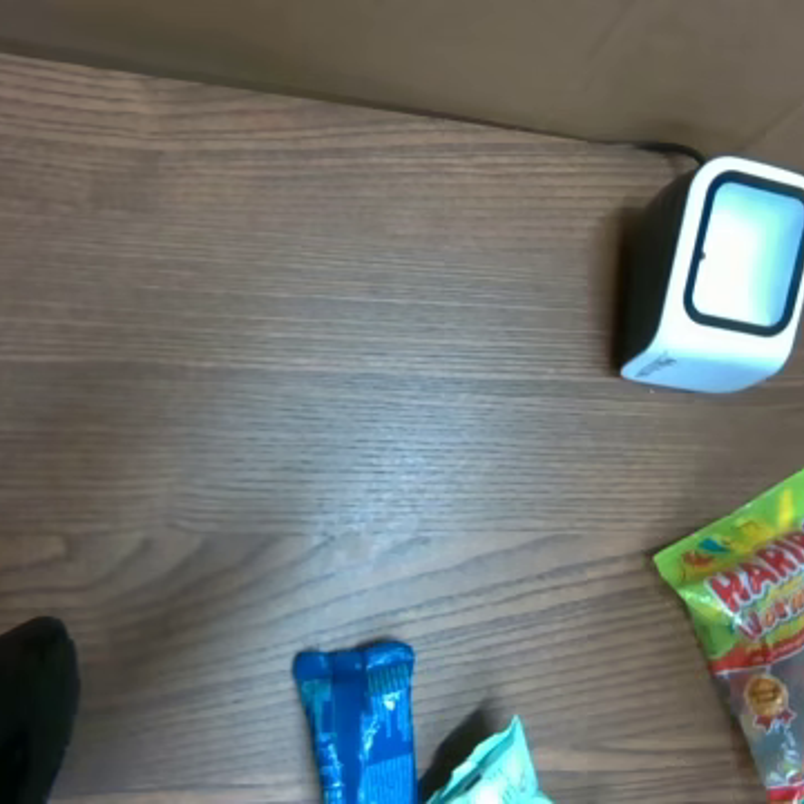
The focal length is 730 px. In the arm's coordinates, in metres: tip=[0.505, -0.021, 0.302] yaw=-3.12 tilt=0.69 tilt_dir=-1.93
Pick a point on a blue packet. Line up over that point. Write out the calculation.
Blue packet: at (351, 682)
Where the gripper would land: (273, 563)
Error right in the picture ≈ 0.040 m
Error up in the picture ≈ -0.058 m
Picture right, in the arm's axes = (cos(yaw), sin(yaw)) = (cos(-3.12), sin(-3.12)) = (-1.000, -0.022)
Picture up, in the arm's axes = (-sin(yaw), cos(yaw)) = (0.022, -1.000)
Move = error right × picture right + error up × picture up = 0.040 × (-1.000, -0.022) + (-0.058) × (0.022, -1.000) = (-0.041, 0.057) m
Goal = tip + move = (0.505, -0.021) + (-0.041, 0.057) = (0.464, 0.036) m
Length of the move = √((-0.041)² + 0.057²) = 0.070 m
Lined up already (within 0.02 m)? 0.070 ≥ 0.02, so no
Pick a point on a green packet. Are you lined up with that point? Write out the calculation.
Green packet: at (764, 572)
Where the gripper would land: (273, 563)
Error right in the picture ≈ 0.307 m
Error up in the picture ≈ -0.007 m
Picture right, in the arm's axes = (cos(yaw), sin(yaw)) = (cos(-3.12), sin(-3.12)) = (-1.000, -0.022)
Picture up, in the arm's axes = (-sin(yaw), cos(yaw)) = (0.022, -1.000)
Move = error right × picture right + error up × picture up = 0.307 × (-1.000, -0.022) + (-0.007) × (0.022, -1.000) = (-0.307, 0.000) m
Goal = tip + move = (0.505, -0.021) + (-0.307, 0.000) = (0.198, -0.021) m
Length of the move = √((-0.307)² + 0.000²) = 0.307 m
Lined up (within 0.02 m)? 0.307 ≥ 0.02, so no
